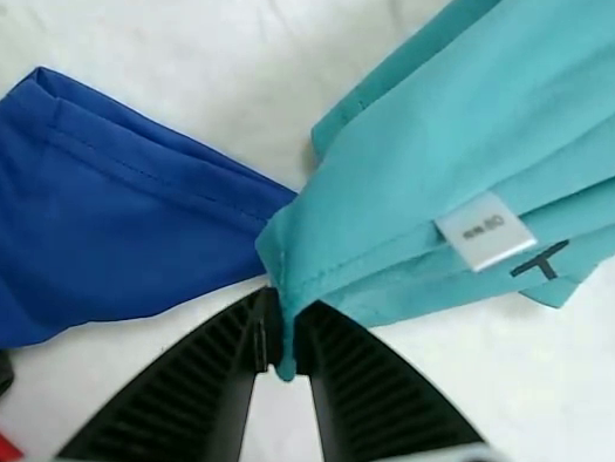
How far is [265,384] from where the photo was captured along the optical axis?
0.202 m

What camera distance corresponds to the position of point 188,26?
175mm

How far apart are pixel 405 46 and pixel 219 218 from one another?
0.082 meters

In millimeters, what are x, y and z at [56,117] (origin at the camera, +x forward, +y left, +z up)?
(182, 85, 38)

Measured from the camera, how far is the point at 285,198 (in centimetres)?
17.9

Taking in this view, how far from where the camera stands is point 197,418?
0.295ft

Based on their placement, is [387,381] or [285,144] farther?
[285,144]

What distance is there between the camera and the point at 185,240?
0.183 metres

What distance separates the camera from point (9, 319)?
0.189 meters

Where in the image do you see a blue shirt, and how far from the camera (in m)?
(66, 231), 0.184 m

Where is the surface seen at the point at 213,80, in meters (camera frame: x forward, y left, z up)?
(0.178, 0.031, 0.051)

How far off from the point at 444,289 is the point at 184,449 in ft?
0.358

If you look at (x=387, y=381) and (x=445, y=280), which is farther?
(x=445, y=280)

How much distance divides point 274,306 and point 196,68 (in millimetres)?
91

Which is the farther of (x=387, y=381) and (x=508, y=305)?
(x=508, y=305)

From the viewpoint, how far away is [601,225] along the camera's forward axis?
5.95 inches

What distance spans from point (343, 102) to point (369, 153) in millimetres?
42

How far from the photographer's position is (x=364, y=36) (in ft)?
0.552
